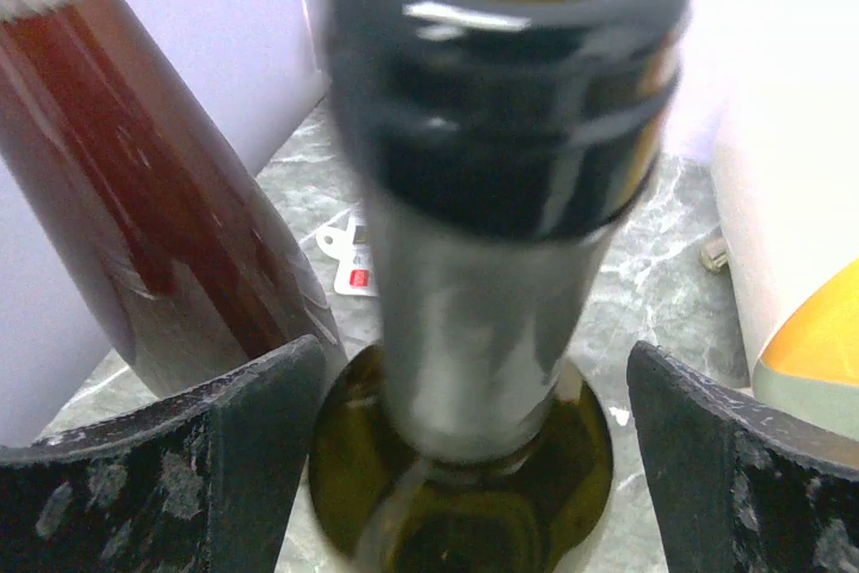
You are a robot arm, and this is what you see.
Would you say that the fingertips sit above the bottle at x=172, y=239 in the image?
No
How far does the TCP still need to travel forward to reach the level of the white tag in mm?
186 mm
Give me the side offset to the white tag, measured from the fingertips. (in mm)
Left by 109 mm
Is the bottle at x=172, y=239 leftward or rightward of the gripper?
Left
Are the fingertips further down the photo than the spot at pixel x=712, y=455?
No
